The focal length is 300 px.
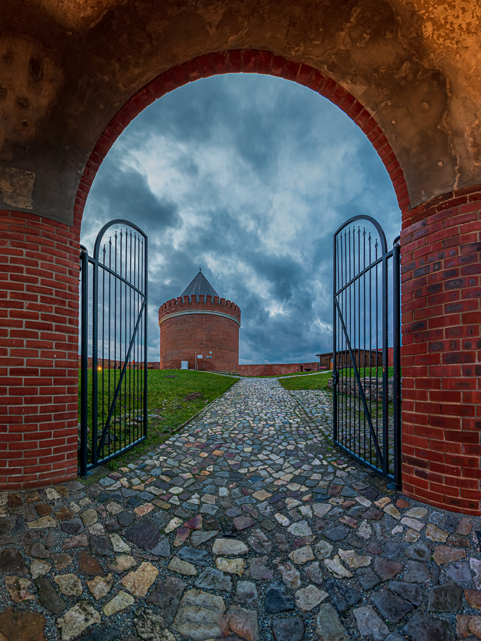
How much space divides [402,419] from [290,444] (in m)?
2.35

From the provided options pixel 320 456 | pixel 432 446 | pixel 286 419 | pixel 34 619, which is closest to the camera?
pixel 34 619

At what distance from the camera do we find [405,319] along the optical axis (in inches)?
127

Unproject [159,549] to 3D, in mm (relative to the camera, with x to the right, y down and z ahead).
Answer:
(-730, 2062, 2730)

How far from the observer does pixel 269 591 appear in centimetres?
234

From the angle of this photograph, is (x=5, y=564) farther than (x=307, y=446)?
No

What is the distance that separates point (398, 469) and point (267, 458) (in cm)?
189

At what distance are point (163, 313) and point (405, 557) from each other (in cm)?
3101

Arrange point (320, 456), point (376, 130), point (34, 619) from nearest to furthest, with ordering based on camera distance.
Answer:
point (34, 619)
point (376, 130)
point (320, 456)

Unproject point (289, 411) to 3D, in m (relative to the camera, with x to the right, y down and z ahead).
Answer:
(1.23, 2.28, 7.62)

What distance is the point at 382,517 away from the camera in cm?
284

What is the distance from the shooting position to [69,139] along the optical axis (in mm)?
3385

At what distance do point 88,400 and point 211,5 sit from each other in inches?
265

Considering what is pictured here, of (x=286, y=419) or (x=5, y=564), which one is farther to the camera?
(x=286, y=419)

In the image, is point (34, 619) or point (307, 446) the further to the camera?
point (307, 446)

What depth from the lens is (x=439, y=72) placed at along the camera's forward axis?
9.34ft

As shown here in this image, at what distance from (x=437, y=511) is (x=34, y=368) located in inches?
162

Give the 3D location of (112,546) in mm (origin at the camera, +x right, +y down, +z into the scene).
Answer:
(-1120, 1983, 2654)

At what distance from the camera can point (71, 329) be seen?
3.52m

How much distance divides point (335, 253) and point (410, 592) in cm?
443

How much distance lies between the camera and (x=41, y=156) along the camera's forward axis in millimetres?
3250

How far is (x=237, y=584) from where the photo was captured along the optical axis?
7.91 feet

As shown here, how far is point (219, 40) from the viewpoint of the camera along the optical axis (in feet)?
11.2
